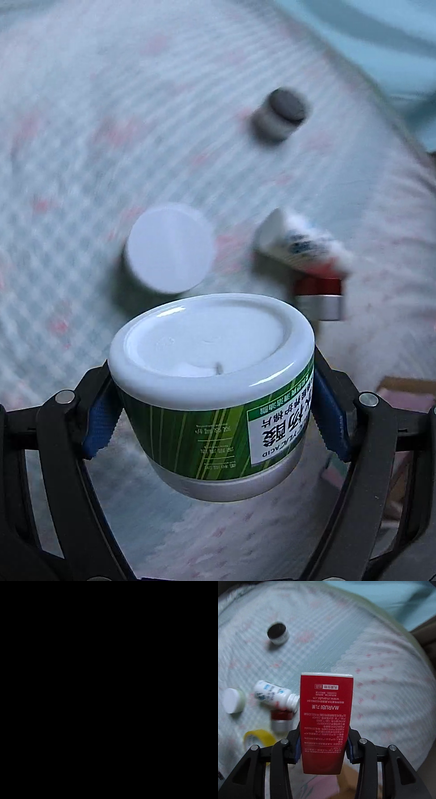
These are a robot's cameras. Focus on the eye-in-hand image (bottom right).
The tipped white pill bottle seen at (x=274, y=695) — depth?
20.0 cm
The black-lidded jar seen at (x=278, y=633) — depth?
21.9 cm
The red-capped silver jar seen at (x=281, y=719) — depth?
19.7 cm
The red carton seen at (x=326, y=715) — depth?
8.0 cm
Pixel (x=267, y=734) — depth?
20.8 cm
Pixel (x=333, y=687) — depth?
7.9 cm
